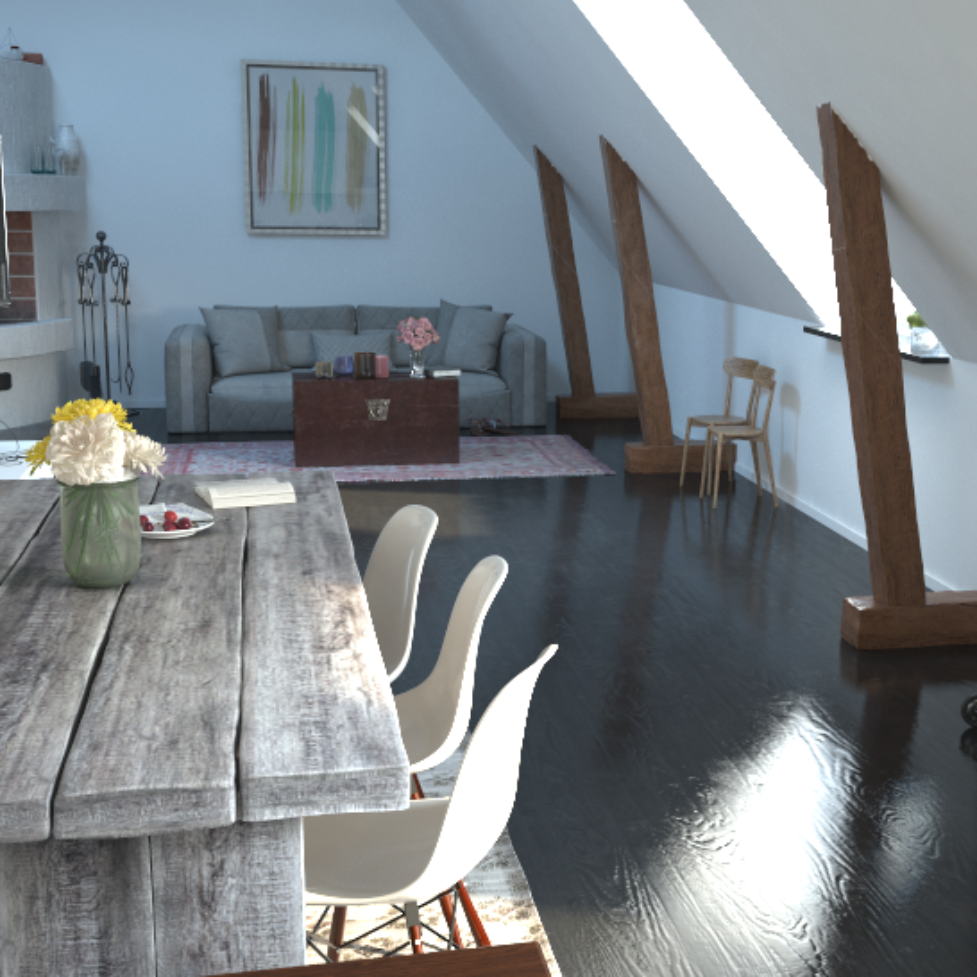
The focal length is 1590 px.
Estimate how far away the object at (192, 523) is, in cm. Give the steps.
Edges: (161, 523), (216, 521)
Physical size ≈ 12.5 cm
Apparent size = sqrt((216 - 161)^2 + (523 - 521)^2) = 55 px
Distance from the camera = focal length * physical size / apparent size = 1590 * 12.5 / 55 = 361.4 cm
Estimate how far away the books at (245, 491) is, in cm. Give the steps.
Edges: (196, 493), (294, 489)
Physical size ≈ 24.7 cm
Apparent size = sqrt((294 - 196)^2 + (493 - 489)^2) = 98 px
Distance from the camera = focal length * physical size / apparent size = 1590 * 24.7 / 98 = 400.7 cm
